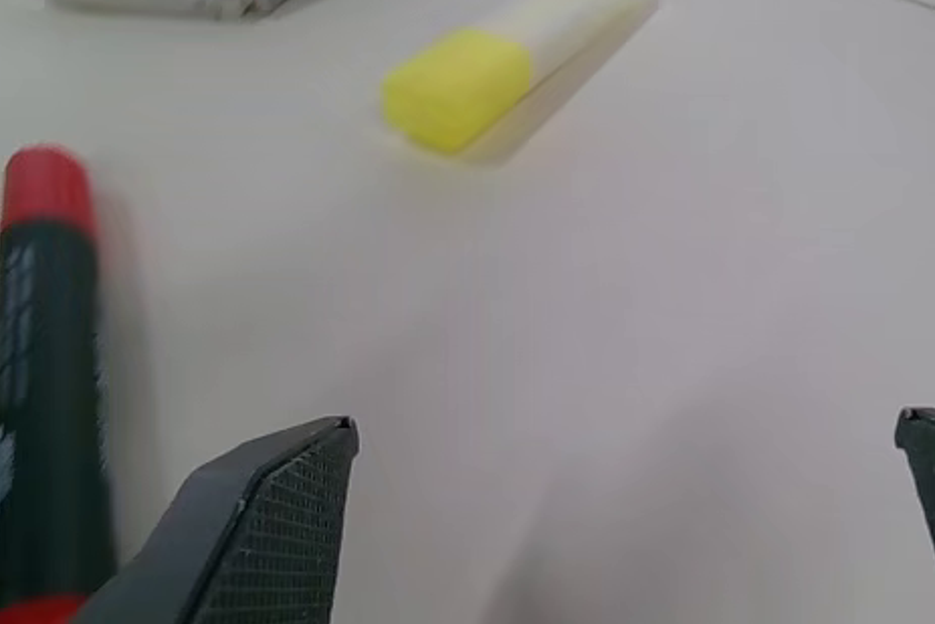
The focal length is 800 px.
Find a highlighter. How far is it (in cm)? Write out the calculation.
Position in the image: (511, 49)
Edge pixels: (495, 14), (540, 81)
Span in the image = √((540 − 495)² + (81 − 14)²) = 81 px
True span ≈ 2.2 cm
Distance from the camera = focal length × true span / span in the image = 800 × 2.2 / 81 = 21.7 cm
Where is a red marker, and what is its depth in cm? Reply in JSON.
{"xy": [35, 400], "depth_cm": 12.8}
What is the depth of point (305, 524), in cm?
8.3
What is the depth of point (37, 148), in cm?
16.5
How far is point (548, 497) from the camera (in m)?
0.142
